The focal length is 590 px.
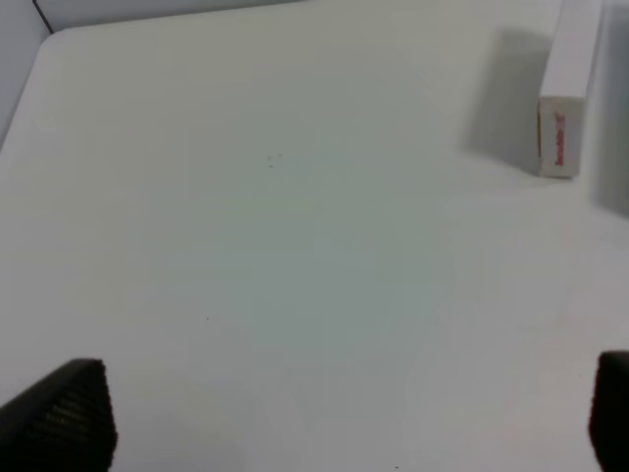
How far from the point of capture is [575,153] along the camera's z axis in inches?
15.32

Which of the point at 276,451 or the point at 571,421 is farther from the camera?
the point at 276,451

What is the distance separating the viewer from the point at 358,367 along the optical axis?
1.140ft

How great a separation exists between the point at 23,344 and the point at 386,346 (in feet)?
0.77

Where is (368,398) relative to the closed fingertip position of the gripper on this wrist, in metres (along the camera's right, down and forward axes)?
(0.024, 0.060, 0.213)

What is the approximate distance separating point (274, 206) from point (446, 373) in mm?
168

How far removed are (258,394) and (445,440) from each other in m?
0.11

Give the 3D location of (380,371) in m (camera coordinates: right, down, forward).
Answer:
(0.035, 0.076, 0.344)

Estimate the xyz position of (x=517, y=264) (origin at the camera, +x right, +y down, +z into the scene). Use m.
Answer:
(0.122, 0.015, 0.369)

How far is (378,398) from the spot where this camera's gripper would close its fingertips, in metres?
0.22

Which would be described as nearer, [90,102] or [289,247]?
[289,247]

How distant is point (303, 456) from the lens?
0.32 meters

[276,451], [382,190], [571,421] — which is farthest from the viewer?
[382,190]

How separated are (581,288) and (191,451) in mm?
244

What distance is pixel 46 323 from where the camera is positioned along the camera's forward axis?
1.307 ft

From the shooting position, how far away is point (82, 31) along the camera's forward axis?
1.906 ft

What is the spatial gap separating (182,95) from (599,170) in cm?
32.9

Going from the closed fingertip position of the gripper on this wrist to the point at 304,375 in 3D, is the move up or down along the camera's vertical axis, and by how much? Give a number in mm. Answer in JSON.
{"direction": "down", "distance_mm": 50}

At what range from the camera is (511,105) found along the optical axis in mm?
444

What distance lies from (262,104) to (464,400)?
283mm

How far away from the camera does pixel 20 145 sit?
501 millimetres

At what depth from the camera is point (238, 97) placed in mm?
495

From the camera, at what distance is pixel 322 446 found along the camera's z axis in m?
0.33

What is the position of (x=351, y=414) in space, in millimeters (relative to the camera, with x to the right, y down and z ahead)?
(18, 98, 333)

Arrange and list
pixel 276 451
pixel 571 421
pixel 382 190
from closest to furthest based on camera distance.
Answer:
pixel 571 421 < pixel 276 451 < pixel 382 190

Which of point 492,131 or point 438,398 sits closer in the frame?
point 438,398

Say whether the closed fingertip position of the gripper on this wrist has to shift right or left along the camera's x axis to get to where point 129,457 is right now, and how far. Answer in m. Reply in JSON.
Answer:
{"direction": "left", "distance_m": 0.037}
